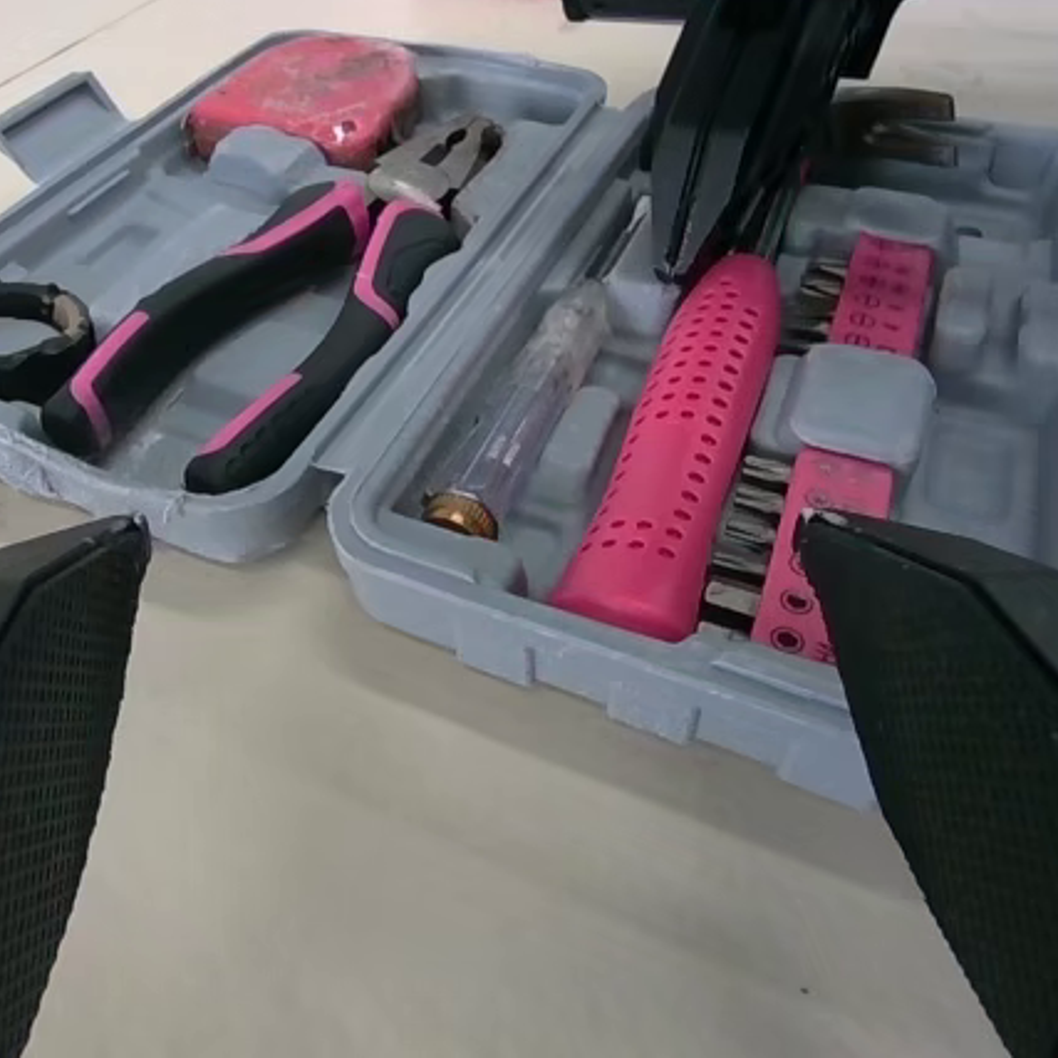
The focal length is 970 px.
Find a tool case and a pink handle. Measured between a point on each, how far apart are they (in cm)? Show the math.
Tool case: pixel (1007, 437), depth: about 18.2 cm
Pink handle: pixel (638, 573), depth: about 14.9 cm
Offset across the image: about 8.2 cm
Depth offset = 18.2 - 14.9 = 3.3 cm
Total distance = sqrt(offset across the image^2 + depth offset^2) = sqrt(8.2^2 + 3.3^2) = 8.8 cm
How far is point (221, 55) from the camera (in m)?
0.367
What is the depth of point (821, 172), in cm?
25.1
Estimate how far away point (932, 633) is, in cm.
7.7
